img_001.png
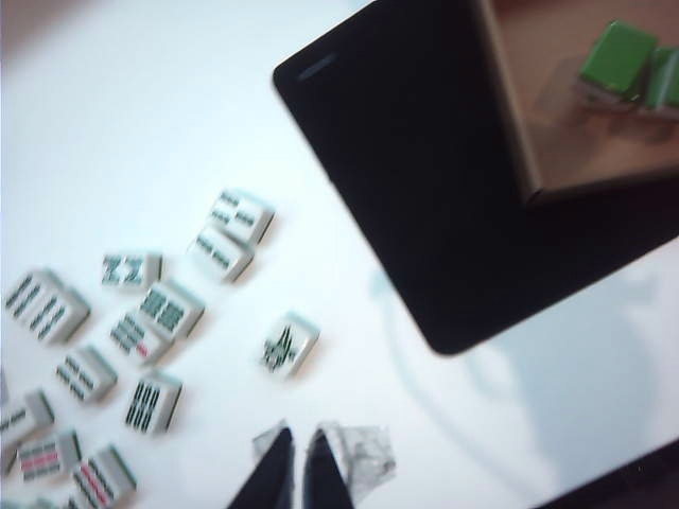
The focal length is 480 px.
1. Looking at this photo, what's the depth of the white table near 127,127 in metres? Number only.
0.452
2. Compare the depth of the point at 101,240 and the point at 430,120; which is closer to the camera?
point at 430,120
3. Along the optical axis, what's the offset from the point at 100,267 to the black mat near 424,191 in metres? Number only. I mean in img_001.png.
-0.062
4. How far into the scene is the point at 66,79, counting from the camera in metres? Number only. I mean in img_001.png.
0.473
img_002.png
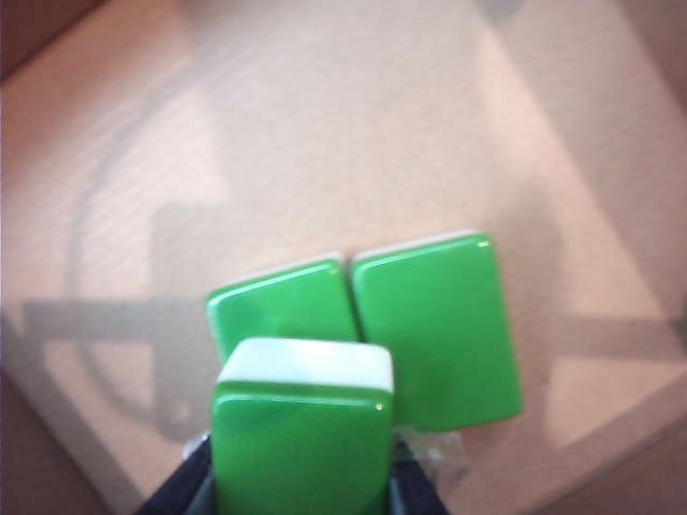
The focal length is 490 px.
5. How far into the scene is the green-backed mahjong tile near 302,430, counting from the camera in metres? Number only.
0.084
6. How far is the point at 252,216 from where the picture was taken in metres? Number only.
0.129
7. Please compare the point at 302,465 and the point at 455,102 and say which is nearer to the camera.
point at 302,465
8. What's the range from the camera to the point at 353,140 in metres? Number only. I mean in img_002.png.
0.126
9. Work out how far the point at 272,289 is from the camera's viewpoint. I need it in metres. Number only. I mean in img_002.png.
0.110
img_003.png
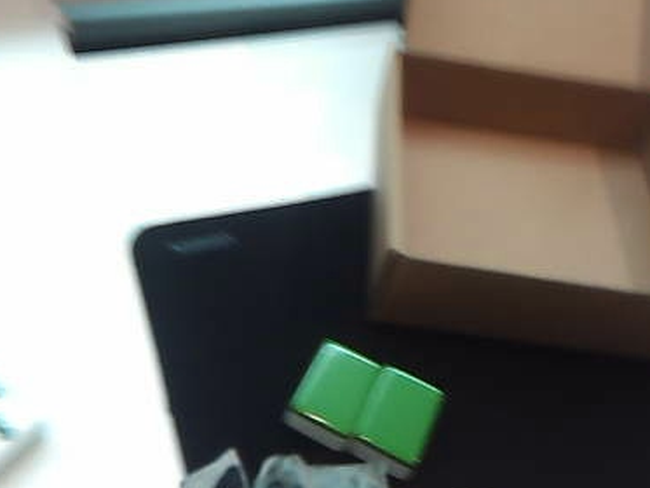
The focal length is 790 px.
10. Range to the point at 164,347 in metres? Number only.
0.420
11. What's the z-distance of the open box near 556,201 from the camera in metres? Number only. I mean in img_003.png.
0.534
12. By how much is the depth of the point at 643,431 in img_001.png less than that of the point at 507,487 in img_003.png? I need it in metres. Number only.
0.072
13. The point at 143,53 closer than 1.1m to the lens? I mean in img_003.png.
yes
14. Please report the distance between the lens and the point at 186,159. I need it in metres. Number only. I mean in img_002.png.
0.128
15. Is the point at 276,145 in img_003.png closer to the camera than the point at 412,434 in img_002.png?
no
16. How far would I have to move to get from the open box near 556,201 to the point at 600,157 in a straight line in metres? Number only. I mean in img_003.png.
0.063
